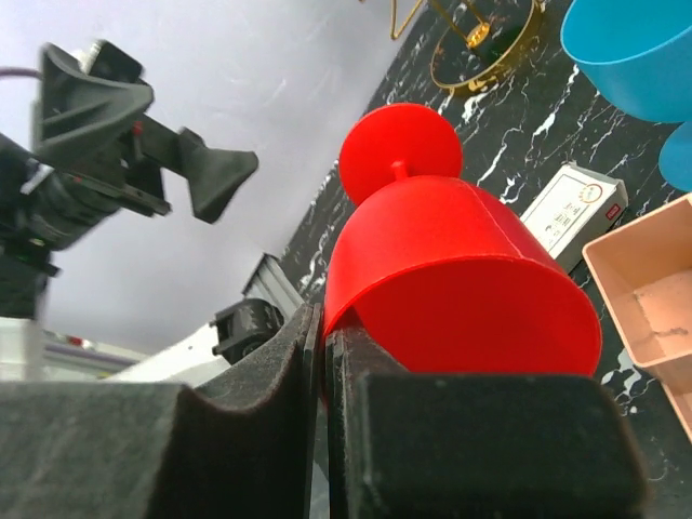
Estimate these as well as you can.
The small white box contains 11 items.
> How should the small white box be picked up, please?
Grip it gently by opposite sides.
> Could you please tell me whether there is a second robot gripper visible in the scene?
Yes, another black gripper is visible on the left side.
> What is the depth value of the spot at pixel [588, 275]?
Roughly 35.3 cm
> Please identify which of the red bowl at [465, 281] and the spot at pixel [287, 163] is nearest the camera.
The red bowl at [465, 281]
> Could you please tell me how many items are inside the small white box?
11 items.
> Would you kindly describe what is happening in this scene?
A black gripper is holding a red goblet-shaped cup by its rim above a dark surface with white veining. On the surface are a small white box, a blue cup, a peach-colored container and a gold-rimmed object. Another black robotic gripper can be seen on the left against a pale background.
